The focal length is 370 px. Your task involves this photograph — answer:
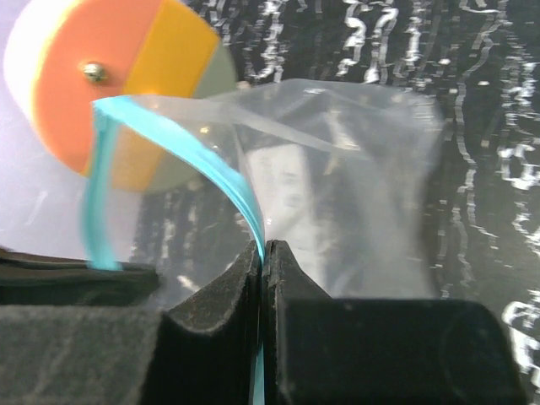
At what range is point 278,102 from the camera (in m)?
0.495

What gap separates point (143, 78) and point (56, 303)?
0.291m

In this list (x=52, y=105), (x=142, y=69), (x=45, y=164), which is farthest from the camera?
(x=45, y=164)

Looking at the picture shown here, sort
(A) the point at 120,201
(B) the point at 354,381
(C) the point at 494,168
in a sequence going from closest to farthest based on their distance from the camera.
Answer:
(B) the point at 354,381 < (C) the point at 494,168 < (A) the point at 120,201

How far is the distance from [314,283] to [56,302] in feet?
0.530

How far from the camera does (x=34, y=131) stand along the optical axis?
22.12 inches

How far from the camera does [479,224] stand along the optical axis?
1.013 ft

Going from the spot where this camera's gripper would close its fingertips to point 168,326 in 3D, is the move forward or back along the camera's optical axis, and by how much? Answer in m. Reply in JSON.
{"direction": "back", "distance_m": 0.110}

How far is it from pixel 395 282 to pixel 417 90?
0.649ft

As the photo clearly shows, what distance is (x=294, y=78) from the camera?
1.612 ft

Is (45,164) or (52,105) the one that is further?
(45,164)

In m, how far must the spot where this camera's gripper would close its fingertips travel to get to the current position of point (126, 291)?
0.108

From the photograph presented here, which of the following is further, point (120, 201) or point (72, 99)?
point (120, 201)

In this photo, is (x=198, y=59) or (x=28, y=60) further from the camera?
(x=198, y=59)

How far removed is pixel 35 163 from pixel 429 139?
554 millimetres

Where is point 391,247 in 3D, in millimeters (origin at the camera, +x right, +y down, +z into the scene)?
(120, 44, 354)

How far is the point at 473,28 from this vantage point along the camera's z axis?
1.158 ft

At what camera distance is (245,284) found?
0.098 m

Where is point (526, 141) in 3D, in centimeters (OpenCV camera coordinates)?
(21.9, -5.2, 30.0)

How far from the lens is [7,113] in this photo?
0.536 m

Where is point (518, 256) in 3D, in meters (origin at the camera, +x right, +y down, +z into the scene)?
(0.201, 0.044, 0.285)

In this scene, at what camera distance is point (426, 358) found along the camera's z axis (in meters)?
0.030

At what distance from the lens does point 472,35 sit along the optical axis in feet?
1.152

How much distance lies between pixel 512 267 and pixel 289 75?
354 millimetres

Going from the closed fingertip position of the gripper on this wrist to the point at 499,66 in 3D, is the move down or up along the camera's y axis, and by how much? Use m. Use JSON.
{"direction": "up", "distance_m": 0.145}

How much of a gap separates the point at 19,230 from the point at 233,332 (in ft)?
1.973

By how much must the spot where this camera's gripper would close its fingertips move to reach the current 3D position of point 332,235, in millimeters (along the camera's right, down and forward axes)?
(71, 18, 247)
